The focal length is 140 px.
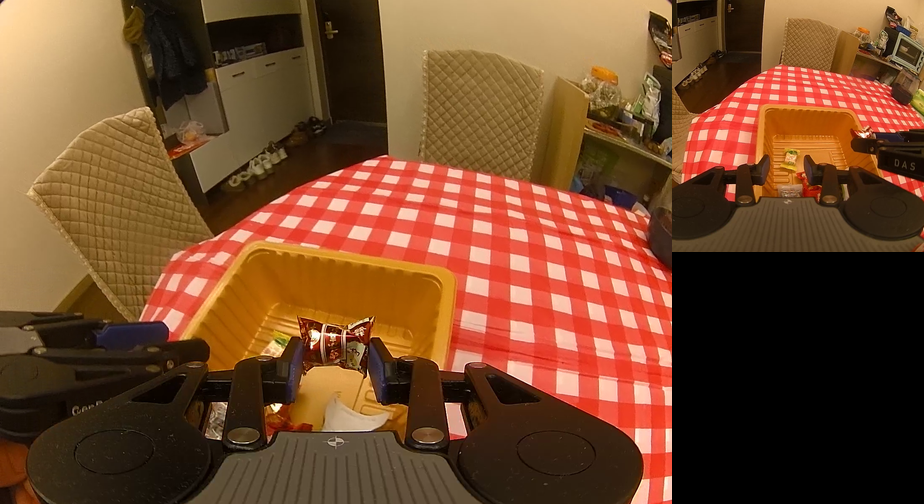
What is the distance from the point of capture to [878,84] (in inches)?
26.02

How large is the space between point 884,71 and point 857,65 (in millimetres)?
317

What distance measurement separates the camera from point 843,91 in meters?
0.510

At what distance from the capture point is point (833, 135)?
1.147ft

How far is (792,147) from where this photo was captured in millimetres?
309

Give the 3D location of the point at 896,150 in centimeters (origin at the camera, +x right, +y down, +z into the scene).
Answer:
(8.4, 2.2, 10.1)

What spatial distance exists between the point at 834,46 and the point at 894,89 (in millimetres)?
694

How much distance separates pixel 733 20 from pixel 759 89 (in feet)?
9.510

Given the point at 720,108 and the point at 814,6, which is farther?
the point at 814,6

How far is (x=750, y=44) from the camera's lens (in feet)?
8.366

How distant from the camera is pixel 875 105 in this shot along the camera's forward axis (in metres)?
0.497

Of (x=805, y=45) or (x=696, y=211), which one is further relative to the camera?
(x=805, y=45)

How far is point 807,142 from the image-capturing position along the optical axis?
0.325 meters

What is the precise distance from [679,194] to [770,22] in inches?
56.17

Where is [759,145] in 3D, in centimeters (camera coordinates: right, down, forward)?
(-6.1, 3.0, 22.2)

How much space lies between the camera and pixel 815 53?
1.082 metres

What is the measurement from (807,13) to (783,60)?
1.741ft

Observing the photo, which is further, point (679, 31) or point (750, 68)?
point (750, 68)

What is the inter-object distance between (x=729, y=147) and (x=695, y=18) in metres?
2.659

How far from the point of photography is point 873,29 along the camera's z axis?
1.070 m

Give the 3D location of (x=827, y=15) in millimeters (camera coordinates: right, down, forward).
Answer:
(294, -999, 1016)

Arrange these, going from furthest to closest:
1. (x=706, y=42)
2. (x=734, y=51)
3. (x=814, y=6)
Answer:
(x=734, y=51)
(x=706, y=42)
(x=814, y=6)

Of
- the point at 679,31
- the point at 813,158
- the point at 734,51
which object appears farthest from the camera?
the point at 734,51
